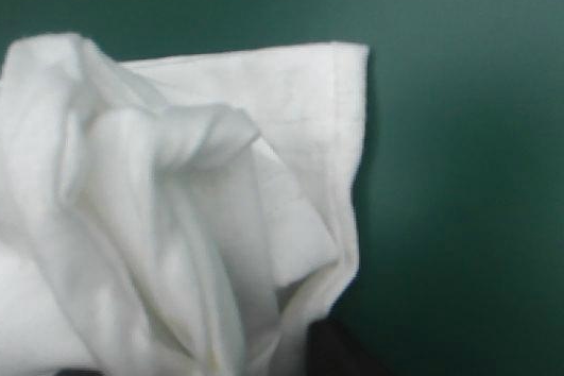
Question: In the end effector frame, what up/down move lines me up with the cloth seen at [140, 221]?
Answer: up: 4.2 centimeters

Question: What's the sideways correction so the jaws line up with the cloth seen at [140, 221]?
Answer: left: 1.5 centimeters

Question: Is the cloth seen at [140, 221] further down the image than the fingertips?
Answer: no

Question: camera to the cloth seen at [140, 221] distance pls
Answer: about 8.5 centimeters

